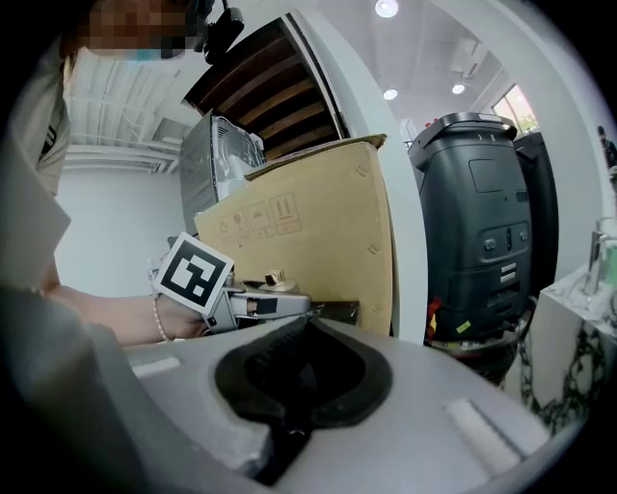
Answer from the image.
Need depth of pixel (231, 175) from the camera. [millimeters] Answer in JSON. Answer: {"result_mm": 821}
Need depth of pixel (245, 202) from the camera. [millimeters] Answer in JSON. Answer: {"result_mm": 280}
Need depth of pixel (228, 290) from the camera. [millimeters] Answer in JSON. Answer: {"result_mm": 141}
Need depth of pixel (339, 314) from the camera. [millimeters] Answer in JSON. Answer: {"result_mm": 236}
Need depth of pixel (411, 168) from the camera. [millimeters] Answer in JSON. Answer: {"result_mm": 345}
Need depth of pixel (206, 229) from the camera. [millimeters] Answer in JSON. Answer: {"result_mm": 371}
